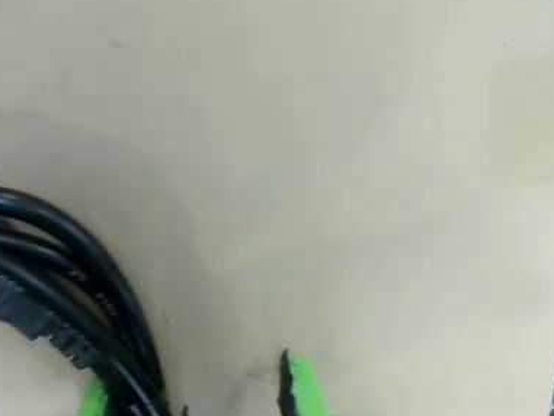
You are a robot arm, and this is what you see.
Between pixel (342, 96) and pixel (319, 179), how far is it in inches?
1.0 inches.
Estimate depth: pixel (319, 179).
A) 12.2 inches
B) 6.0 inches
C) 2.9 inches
B
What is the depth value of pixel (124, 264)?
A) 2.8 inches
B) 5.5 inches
B
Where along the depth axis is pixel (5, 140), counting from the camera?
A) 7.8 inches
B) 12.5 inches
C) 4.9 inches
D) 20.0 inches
C
